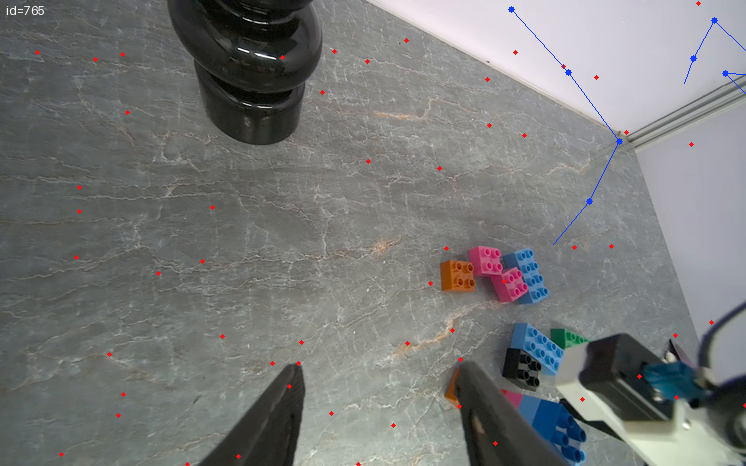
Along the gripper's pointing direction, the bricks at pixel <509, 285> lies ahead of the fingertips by 20 cm.
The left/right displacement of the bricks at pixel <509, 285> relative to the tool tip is 16 cm to the right.
